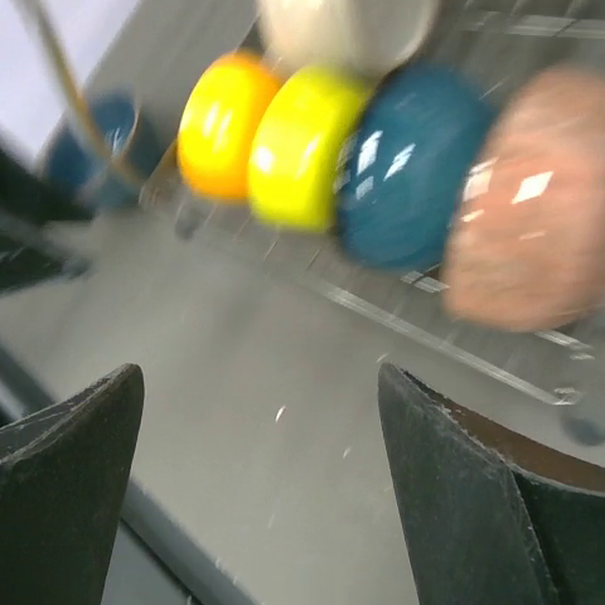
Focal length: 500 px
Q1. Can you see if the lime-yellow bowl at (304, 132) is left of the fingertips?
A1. no

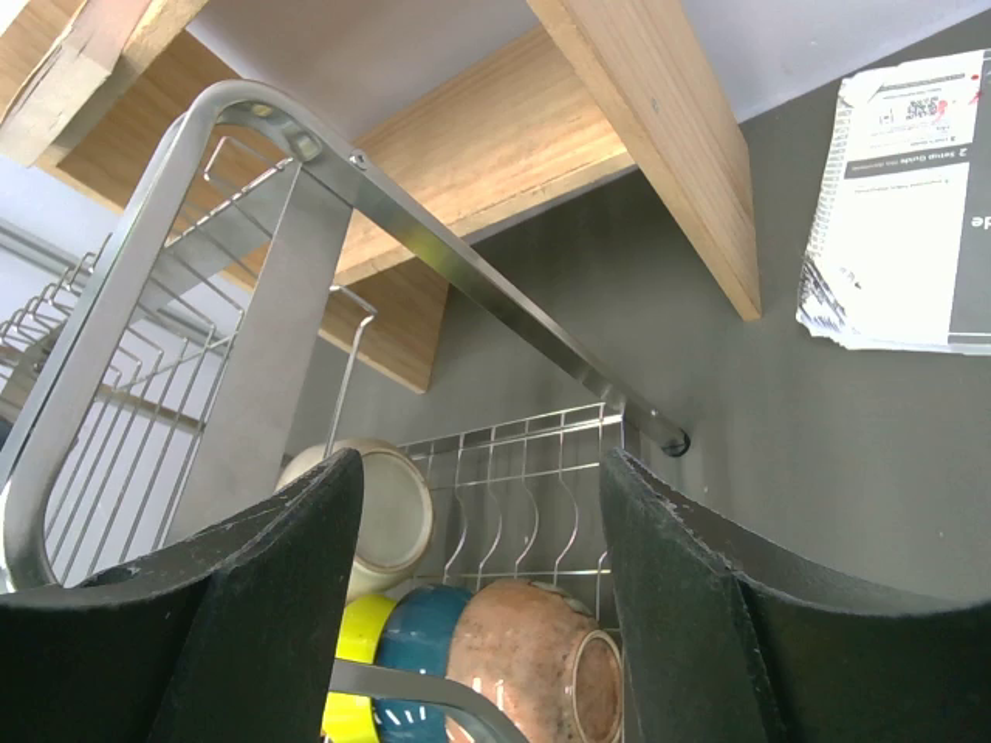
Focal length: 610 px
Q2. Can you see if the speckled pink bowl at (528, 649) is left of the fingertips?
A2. no

